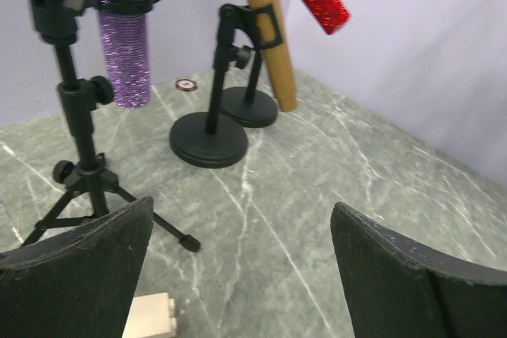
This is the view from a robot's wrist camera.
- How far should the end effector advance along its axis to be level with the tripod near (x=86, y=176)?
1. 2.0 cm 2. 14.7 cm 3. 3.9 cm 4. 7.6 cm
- 4
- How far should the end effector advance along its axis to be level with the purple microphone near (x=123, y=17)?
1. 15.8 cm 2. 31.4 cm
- 1
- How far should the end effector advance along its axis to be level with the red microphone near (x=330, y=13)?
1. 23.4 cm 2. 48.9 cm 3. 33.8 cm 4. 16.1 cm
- 3
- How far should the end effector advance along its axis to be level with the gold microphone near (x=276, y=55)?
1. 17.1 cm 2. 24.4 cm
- 2
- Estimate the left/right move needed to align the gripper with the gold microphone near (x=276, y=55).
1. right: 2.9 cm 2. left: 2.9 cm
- 1
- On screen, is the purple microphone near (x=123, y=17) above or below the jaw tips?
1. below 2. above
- 2
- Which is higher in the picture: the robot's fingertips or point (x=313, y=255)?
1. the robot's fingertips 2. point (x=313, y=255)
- 1
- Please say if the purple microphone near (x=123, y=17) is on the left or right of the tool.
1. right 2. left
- 2
